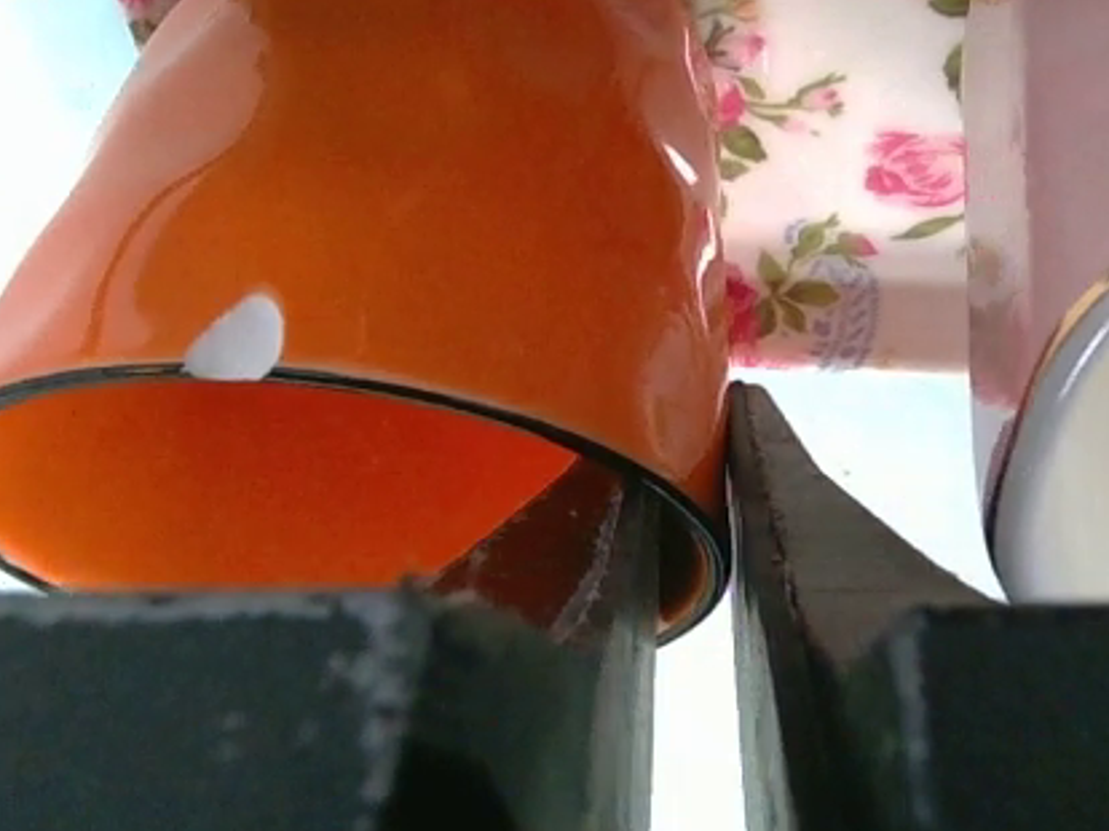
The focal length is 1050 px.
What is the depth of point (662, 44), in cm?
14.3
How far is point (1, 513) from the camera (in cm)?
12.4
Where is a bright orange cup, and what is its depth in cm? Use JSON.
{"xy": [379, 261], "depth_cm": 9.9}
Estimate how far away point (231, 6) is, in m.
0.122
